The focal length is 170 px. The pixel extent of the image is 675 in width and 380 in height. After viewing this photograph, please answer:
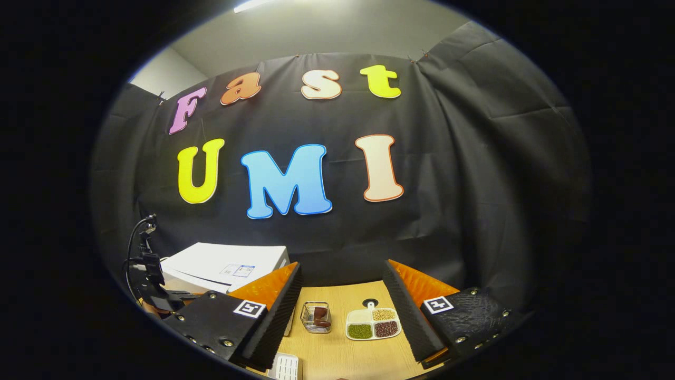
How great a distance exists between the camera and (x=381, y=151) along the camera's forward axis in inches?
26.43

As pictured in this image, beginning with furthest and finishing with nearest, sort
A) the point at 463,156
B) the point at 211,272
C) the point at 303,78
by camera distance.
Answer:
the point at 303,78 → the point at 463,156 → the point at 211,272

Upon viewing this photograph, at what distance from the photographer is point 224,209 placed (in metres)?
0.600

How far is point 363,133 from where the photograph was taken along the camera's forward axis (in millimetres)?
670

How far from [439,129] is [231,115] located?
973 mm

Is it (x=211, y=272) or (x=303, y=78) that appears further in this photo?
(x=303, y=78)

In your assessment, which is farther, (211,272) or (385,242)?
(385,242)

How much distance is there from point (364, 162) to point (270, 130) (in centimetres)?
42.4

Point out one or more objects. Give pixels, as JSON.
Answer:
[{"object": "divided white food plate", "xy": [372, 323]}]

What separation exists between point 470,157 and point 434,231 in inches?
15.83

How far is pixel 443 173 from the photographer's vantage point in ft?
2.093

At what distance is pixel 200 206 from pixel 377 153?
83.9 centimetres

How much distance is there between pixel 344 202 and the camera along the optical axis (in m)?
0.666

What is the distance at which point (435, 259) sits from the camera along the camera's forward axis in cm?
62.8

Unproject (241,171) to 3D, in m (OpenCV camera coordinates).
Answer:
(-0.404, -0.104, 0.608)

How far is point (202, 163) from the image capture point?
561 mm

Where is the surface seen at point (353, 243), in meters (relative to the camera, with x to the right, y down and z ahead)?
(0.061, 0.230, 0.658)

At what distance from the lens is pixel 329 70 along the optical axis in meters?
0.633
